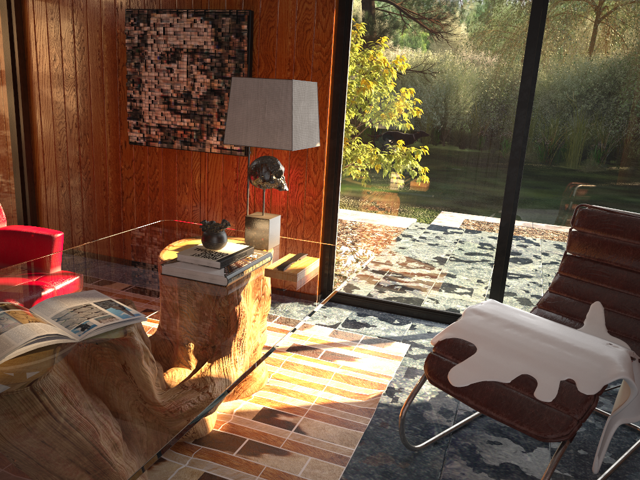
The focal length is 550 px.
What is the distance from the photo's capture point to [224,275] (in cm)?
198

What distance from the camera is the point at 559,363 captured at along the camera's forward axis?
1838 mm

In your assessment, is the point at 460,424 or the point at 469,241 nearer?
the point at 460,424

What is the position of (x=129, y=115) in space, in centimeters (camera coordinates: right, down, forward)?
(-129, -84, 376)

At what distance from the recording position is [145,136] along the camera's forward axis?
12.3 feet

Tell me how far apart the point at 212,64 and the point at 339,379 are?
208 cm

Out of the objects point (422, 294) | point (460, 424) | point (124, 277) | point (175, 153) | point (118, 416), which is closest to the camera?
point (118, 416)

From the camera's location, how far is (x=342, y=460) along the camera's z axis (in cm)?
207

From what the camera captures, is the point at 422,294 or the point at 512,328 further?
the point at 422,294

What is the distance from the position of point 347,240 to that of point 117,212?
1.74m

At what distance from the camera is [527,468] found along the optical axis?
2093 mm

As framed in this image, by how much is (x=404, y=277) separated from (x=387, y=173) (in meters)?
0.65

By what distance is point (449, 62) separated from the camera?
10.1 feet

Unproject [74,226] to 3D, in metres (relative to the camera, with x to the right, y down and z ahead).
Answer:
(-1.87, -0.10, 4.22)

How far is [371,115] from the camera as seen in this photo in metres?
3.31

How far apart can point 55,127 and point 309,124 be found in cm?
257

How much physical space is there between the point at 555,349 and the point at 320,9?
229cm

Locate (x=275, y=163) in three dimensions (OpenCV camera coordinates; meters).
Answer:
(-0.19, -0.33, 2.39)

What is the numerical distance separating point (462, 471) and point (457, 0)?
93.3 inches

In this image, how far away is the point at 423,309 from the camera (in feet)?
11.3

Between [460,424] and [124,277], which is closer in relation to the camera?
[124,277]

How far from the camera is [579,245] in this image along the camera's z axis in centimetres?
262

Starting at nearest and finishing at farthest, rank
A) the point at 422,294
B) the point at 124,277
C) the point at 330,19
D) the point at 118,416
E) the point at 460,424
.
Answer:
the point at 118,416 → the point at 124,277 → the point at 460,424 → the point at 330,19 → the point at 422,294
